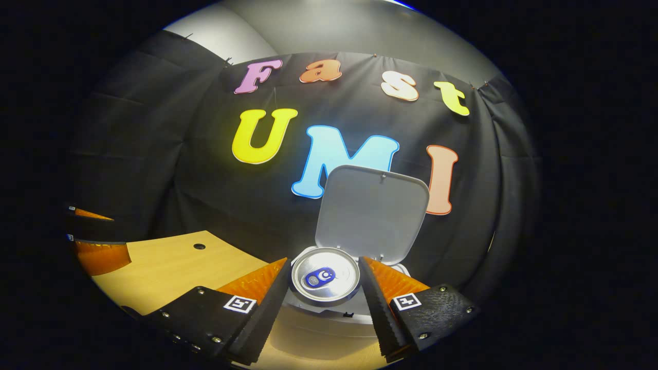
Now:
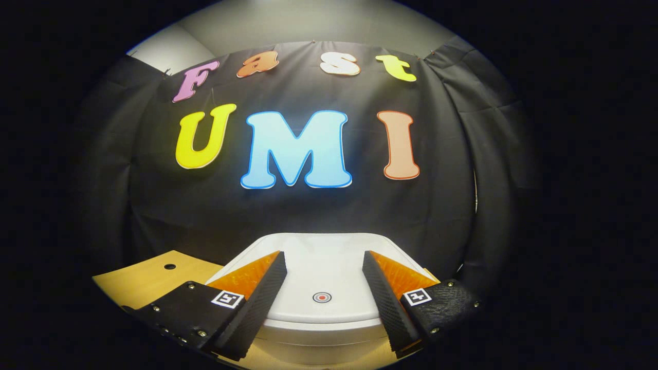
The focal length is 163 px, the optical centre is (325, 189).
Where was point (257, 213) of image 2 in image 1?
[299, 217]
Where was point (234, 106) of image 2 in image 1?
[296, 112]
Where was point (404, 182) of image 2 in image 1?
[435, 216]
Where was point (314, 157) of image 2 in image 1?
hidden
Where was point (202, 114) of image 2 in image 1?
[263, 112]
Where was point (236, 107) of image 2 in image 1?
[297, 113]
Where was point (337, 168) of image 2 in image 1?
hidden
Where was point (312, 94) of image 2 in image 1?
[372, 116]
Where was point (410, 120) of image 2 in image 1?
[455, 158]
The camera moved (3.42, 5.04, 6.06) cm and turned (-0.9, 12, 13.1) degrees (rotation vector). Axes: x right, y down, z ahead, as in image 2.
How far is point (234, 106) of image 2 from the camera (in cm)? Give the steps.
In image 1: (296, 112)
Lens distortion: too large to triangulate
Depth by eye ≈ 48.6 cm
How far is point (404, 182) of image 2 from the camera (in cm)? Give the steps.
In image 1: (435, 216)
Lens distortion: too large to triangulate
Depth by eye ≈ 52.4 cm
